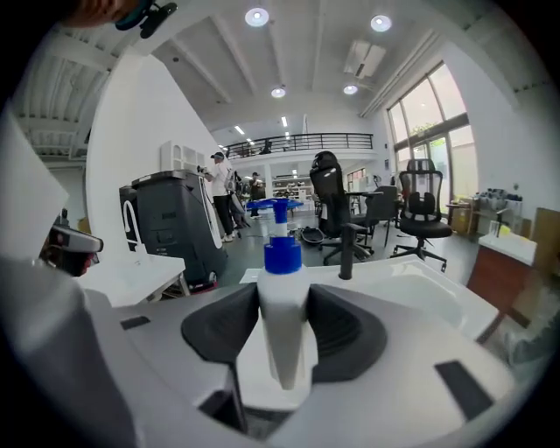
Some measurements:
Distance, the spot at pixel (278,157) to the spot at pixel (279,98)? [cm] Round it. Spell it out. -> three hundred three centimetres
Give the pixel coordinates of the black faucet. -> (345,250)
